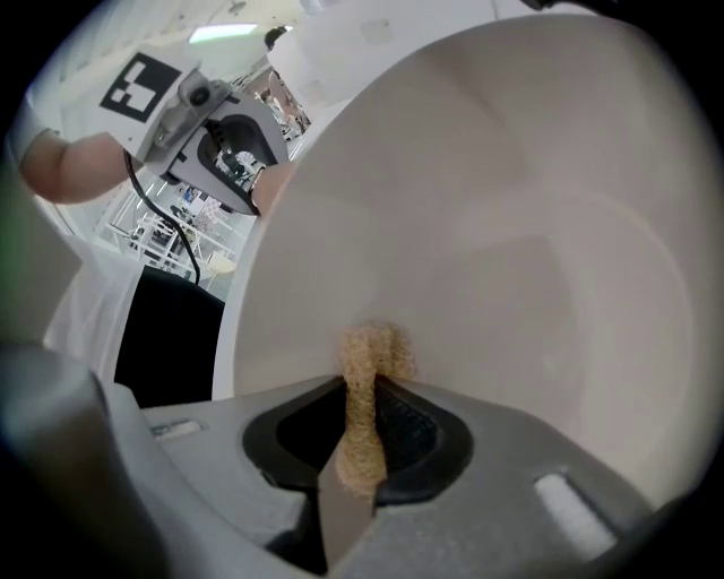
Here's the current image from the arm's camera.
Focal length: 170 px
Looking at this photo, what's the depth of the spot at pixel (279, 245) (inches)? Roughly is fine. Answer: about 4 inches
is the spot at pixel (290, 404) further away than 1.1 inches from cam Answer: yes
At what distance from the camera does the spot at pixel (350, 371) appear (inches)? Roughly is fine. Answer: about 4 inches
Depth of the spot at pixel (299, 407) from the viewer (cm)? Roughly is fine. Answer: about 6 centimetres
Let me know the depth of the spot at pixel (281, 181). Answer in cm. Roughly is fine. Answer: about 11 centimetres
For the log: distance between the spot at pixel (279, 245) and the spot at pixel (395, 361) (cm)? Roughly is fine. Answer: about 12 centimetres
